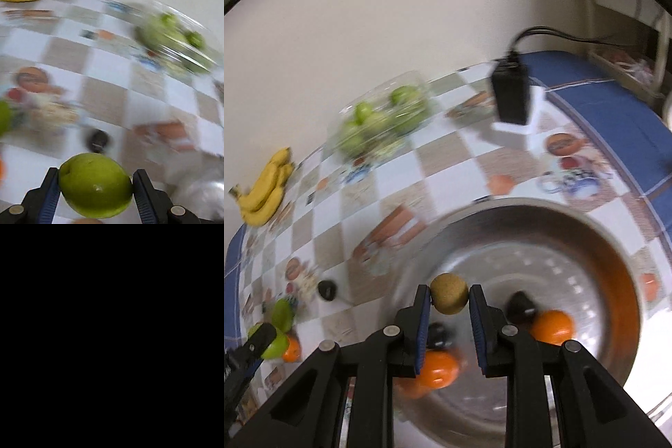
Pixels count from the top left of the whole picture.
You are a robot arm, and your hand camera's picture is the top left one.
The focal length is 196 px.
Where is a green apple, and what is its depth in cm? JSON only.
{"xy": [96, 186], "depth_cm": 10.0}
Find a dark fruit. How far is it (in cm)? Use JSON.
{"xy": [98, 139], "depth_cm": 21.6}
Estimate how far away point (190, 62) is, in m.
0.334
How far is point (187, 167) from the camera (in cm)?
25.4
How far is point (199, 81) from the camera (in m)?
0.349
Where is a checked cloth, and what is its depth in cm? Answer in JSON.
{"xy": [107, 94], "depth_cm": 26.9}
